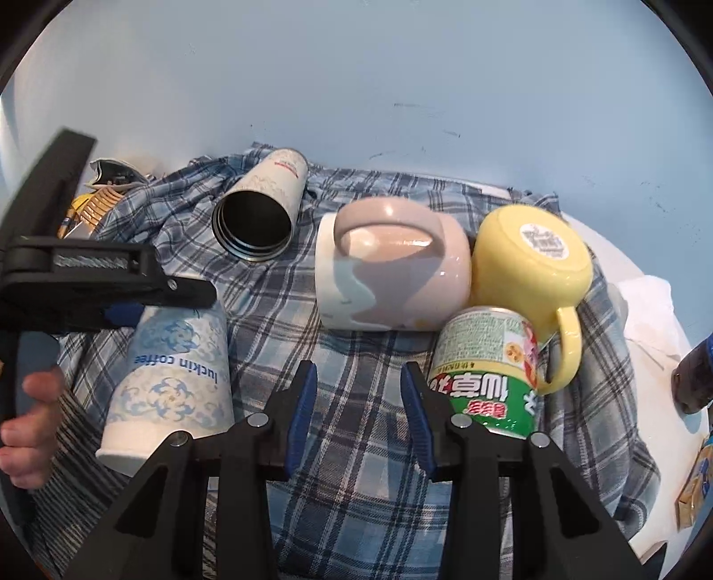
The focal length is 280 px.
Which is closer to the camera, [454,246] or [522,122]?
[454,246]

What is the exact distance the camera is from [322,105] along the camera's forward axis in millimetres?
329

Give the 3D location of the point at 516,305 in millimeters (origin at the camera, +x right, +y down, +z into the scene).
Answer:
(88, 4, 133)

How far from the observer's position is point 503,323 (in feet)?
0.413

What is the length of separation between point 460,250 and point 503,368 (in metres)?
0.070

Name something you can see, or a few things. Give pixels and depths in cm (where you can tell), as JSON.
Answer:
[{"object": "yellow mug", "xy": [535, 263], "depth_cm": 12.1}, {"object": "pink mug", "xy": [392, 268], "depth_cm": 14.7}, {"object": "cup", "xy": [172, 379], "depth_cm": 10.7}, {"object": "green can", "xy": [486, 375], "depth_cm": 11.0}, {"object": "dark bottle", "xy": [693, 375]}, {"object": "cloth", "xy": [357, 357], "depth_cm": 18.8}]

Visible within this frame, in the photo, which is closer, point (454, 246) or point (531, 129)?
point (454, 246)

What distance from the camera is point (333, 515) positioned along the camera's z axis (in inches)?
4.73

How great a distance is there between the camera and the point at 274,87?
312mm

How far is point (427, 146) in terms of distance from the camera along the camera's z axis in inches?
13.59

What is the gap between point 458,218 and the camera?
25.6 cm

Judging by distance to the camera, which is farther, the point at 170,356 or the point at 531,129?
the point at 531,129

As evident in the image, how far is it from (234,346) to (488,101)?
41.0cm

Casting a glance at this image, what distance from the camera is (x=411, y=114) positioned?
0.313 m

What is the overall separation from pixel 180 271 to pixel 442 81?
15.94 inches

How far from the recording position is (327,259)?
15.2 cm

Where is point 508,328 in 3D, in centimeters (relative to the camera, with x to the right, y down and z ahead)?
(7.7, 1.5, 12.4)

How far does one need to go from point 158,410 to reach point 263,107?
43.6 centimetres
